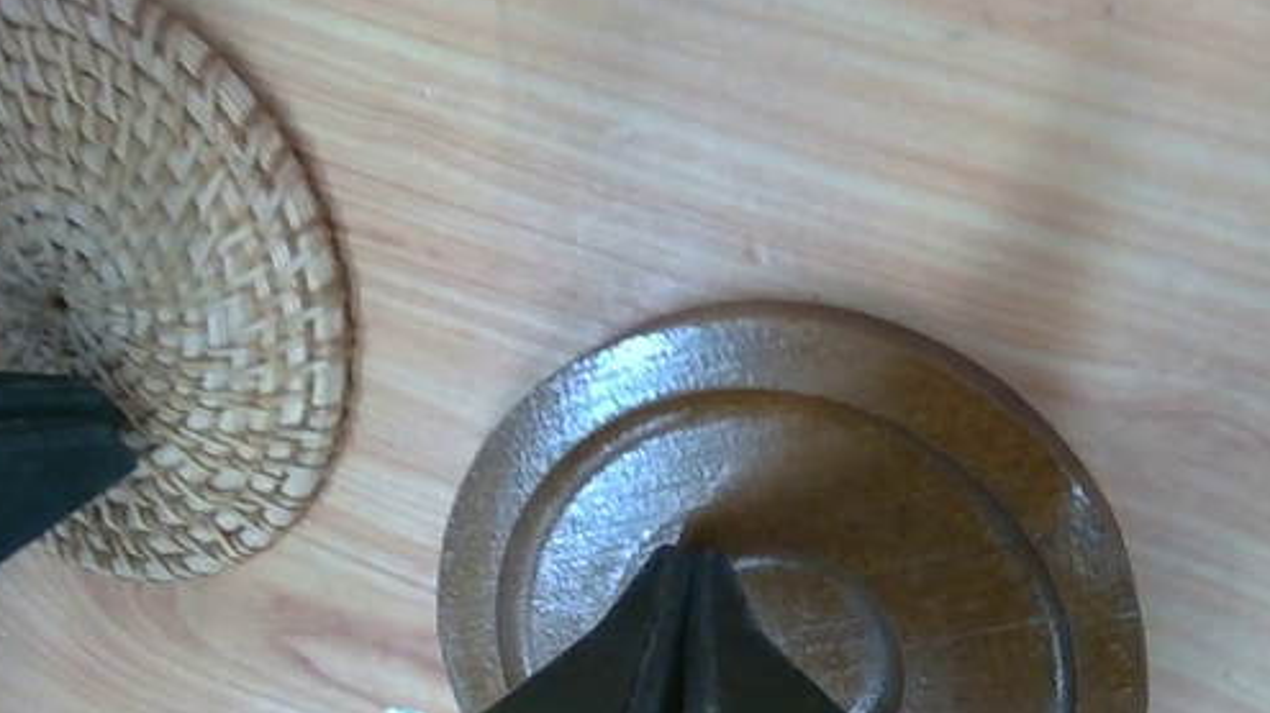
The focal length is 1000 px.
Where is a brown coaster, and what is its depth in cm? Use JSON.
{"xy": [922, 539], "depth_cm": 14.0}
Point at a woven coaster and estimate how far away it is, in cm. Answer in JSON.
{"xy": [129, 234], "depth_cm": 16.2}
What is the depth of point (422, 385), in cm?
16.2
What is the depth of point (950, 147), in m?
0.13
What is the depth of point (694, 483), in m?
0.14
